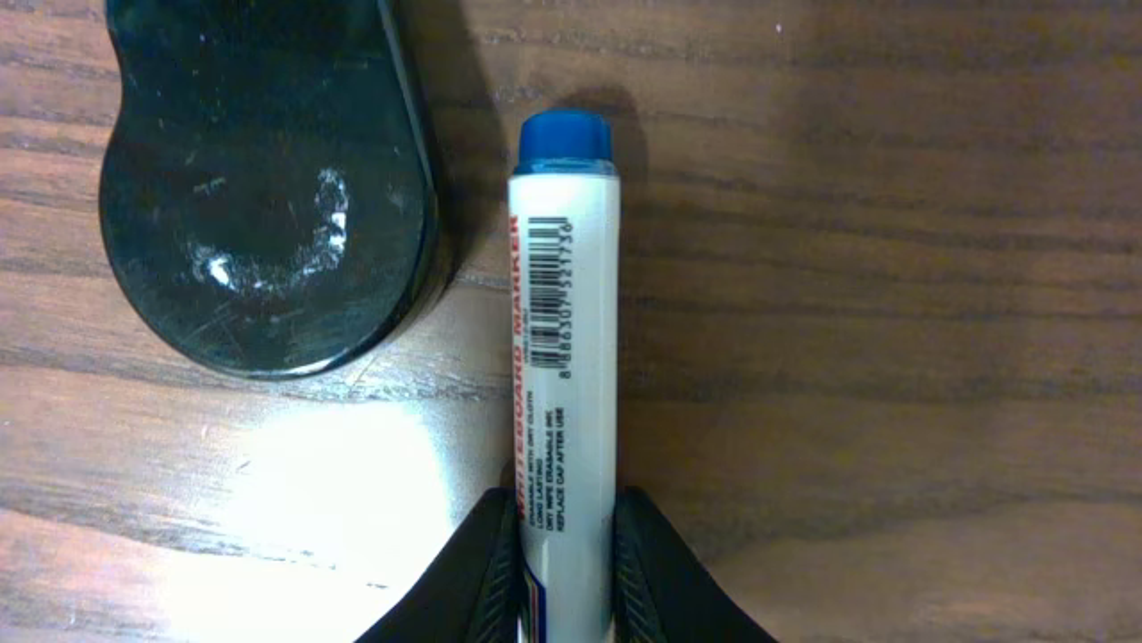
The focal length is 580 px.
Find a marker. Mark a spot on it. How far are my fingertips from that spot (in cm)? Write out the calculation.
Where the fingertips would meet: pixel (564, 532), depth ≈ 9.5 cm
Marker: pixel (564, 179), depth ≈ 7.4 cm
Forward = object depth - fingertip depth = 7.4 - 9.5 = -2.1 cm
Right of the fingertips ≈ 0.0 cm
Down from the fingertips ≈ -5.3 cm
Distance = √(forward² + right² + down²) = √((-2.1)² + 0.0² + (-5.3)²) = 5.7 cm
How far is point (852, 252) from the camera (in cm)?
9.1
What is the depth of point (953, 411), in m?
0.10
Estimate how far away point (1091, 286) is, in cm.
9.1
